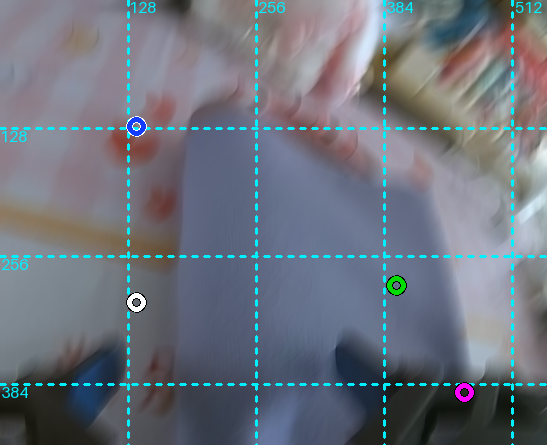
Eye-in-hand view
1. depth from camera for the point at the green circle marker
The distance between the camera and the point at the green circle marker comes out to 21.3 centimeters.
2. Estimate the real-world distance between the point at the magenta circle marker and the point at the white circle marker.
A string stretched from the point at the magenta circle marker to the point at the white circle marker would measure 15.6 centimeters.
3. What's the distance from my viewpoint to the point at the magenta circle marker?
In camera coordinates, the point at the magenta circle marker has a depth of 8.3 centimeters.
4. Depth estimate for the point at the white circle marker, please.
The point at the white circle marker appears at a camera distance of 18.9 centimeters.
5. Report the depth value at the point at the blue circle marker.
The point at the blue circle marker is at a depth of 26.2 centimeters.
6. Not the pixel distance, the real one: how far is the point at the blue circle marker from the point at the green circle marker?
From the point at the blue circle marker to the point at the green circle marker it is 19.5 centimeters.
